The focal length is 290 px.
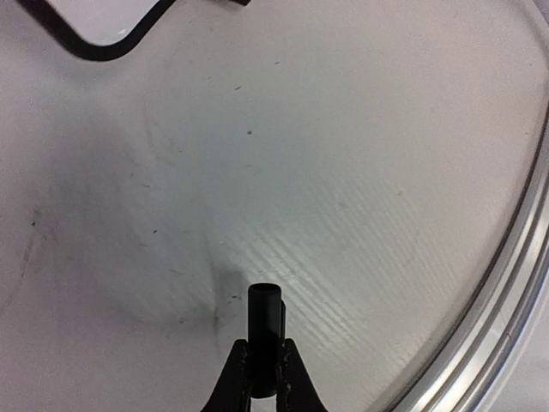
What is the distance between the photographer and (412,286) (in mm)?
138

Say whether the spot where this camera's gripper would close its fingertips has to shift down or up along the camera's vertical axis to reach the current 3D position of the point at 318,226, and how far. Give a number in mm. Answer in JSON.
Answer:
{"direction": "up", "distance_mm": 41}

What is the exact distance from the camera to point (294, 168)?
0.126 m

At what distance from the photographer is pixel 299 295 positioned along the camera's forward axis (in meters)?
0.121

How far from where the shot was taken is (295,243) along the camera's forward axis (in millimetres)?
123

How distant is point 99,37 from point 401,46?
0.546ft

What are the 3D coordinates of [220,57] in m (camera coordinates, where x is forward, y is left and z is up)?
(0.123, 0.021, 0.066)

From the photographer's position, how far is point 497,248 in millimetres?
162

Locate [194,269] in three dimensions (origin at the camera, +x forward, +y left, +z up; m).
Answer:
(0.112, 0.029, -0.027)

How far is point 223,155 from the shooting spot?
11.9 centimetres

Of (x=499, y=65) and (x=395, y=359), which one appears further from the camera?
(x=499, y=65)

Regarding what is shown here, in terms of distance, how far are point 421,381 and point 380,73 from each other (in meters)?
0.180

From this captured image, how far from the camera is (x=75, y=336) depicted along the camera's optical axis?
0.312 ft

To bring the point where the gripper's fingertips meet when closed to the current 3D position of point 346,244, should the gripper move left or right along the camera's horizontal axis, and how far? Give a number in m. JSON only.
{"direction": "right", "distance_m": 0.036}

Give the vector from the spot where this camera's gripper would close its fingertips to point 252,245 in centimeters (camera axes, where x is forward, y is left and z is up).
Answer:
(2.5, 0.6, 3.4)

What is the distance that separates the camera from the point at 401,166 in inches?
5.60

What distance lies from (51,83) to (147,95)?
0.050 metres

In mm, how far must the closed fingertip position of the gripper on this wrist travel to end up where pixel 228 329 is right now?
25

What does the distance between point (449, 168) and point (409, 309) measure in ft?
0.282

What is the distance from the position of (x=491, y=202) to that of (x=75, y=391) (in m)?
0.268

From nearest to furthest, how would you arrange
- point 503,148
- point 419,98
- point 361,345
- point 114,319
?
point 114,319 < point 361,345 < point 419,98 < point 503,148

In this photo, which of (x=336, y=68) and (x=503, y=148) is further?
(x=503, y=148)

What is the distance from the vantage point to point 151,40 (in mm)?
115

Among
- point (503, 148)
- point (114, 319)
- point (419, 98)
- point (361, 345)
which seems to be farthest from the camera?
point (503, 148)

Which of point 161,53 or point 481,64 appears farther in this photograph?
point 481,64

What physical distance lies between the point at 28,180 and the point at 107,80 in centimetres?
5.6

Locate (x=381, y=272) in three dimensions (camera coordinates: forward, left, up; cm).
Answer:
(13.3, -5.6, -3.5)
